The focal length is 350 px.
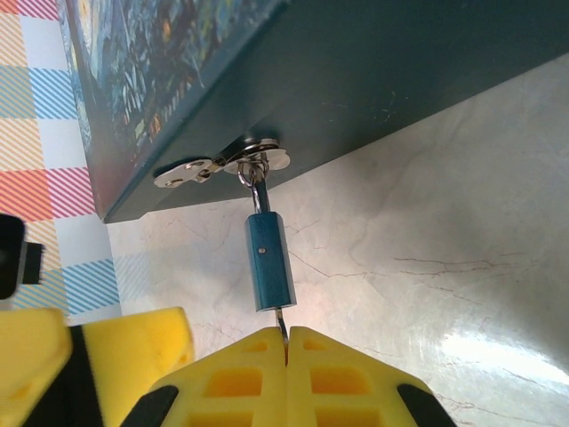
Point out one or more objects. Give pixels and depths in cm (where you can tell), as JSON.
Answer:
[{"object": "thin metal key", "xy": [282, 322]}, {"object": "blue-and-yellow painted rectangular tin", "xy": [373, 71], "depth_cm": 6.1}, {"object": "tiny teal-blue padlock", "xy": [269, 262], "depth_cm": 8.7}]

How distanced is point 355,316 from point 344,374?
0.222 ft

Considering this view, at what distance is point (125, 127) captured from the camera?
0.092m

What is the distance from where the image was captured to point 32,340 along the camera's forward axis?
0.298ft

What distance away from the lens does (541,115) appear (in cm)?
7.9

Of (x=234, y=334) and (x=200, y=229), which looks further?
(x=200, y=229)

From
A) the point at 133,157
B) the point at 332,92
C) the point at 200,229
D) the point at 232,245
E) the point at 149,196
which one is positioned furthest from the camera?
the point at 200,229

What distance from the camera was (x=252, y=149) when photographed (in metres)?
0.088

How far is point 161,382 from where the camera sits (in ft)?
0.217

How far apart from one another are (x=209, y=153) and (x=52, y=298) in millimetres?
663

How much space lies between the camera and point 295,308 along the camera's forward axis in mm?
170

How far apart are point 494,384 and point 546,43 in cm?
8.6

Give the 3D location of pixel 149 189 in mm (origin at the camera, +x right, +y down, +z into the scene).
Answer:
(-39, -8, 103)

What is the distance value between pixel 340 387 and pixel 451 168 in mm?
65

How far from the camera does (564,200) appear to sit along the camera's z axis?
0.078m

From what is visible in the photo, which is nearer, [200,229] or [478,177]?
[478,177]

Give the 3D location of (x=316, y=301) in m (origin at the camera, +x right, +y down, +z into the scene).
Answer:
(0.016, 0.038, 0.156)

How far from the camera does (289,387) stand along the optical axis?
0.063m
